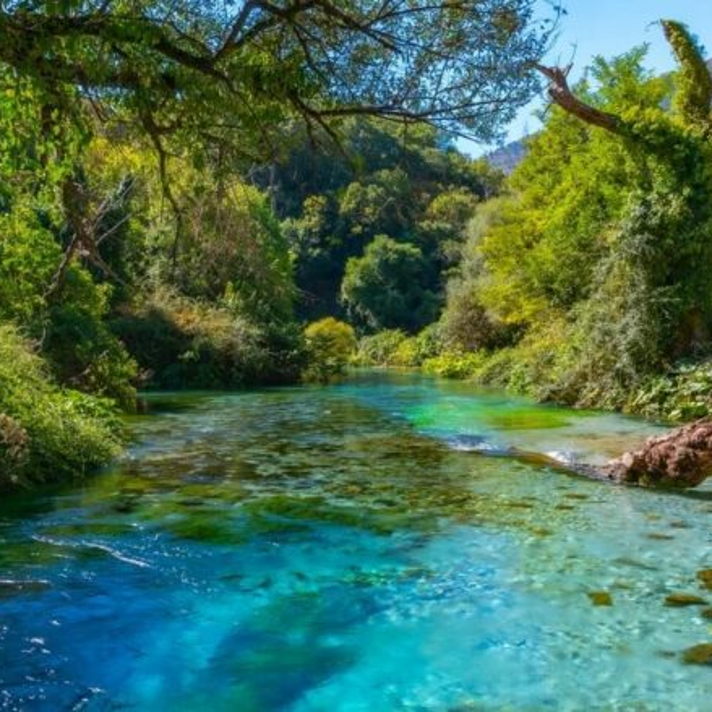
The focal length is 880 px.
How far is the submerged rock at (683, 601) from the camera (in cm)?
598.6
